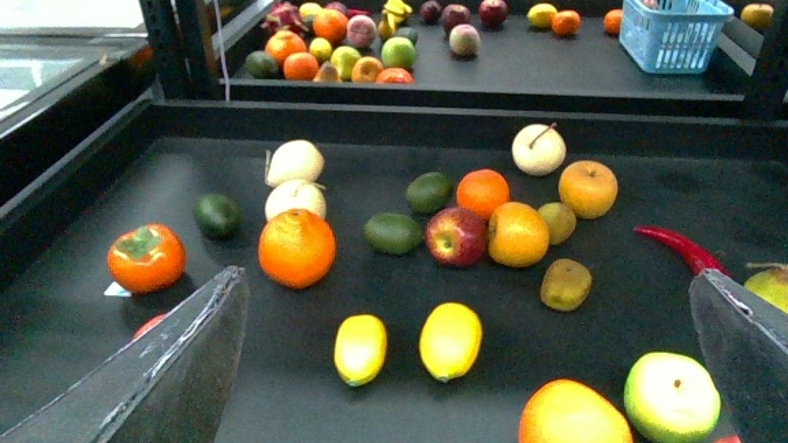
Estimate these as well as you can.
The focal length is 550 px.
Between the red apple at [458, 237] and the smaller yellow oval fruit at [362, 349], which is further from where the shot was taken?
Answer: red apple
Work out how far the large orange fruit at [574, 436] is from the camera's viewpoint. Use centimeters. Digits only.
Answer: 45
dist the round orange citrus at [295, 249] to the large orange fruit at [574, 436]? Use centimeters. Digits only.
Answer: 37
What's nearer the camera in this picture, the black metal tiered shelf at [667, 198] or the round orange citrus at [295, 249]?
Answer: round orange citrus
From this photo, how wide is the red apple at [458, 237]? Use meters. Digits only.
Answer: 0.08
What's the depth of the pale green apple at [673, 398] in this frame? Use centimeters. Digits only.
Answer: 50
